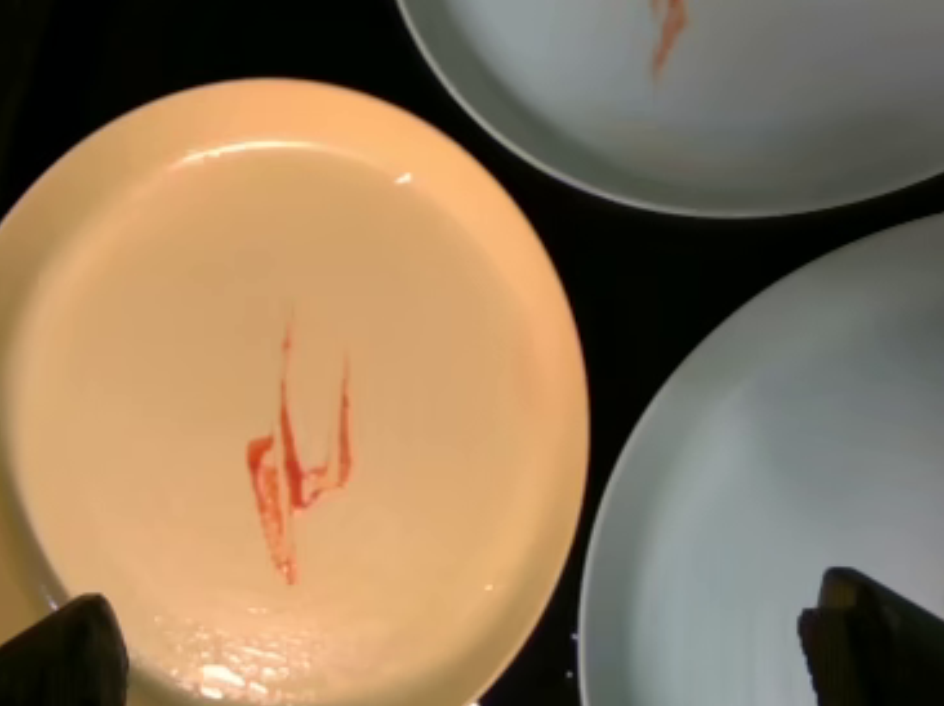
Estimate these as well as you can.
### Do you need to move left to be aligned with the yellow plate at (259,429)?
Yes

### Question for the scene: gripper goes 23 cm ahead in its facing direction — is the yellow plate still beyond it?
No

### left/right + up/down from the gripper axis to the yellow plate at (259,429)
Left 5.2 cm / down 4.8 cm

